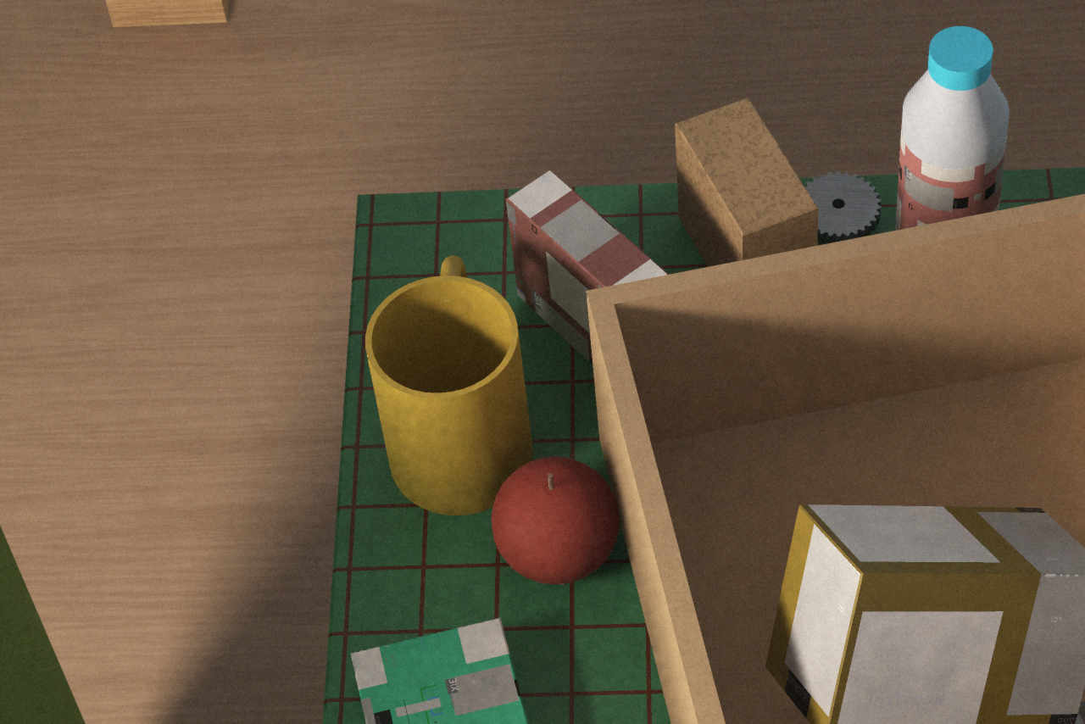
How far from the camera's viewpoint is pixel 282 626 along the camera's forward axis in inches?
83.68

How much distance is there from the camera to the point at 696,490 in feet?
4.210

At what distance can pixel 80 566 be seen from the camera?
2.173m

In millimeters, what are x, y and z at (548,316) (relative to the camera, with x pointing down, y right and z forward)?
(-23, 3, 1347)

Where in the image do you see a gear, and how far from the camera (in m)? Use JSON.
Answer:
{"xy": [844, 206], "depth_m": 1.376}

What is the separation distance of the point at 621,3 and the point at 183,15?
41.9 cm

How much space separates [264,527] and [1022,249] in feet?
3.513

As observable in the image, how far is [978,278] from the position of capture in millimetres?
1245

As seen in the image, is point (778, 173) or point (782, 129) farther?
point (782, 129)

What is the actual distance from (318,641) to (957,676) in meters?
1.082

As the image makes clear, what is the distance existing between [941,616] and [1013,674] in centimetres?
4.9

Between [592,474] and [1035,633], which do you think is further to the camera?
[592,474]

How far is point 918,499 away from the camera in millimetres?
1271

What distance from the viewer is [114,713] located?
6.853 ft

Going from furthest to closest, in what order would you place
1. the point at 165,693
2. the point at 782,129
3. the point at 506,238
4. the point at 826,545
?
the point at 782,129, the point at 165,693, the point at 506,238, the point at 826,545

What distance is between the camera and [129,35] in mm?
2533

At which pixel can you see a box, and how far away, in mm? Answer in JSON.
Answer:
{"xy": [739, 188], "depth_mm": 1300}

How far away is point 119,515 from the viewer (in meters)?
2.202

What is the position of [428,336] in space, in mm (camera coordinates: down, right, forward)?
(-13, -55, 1281)
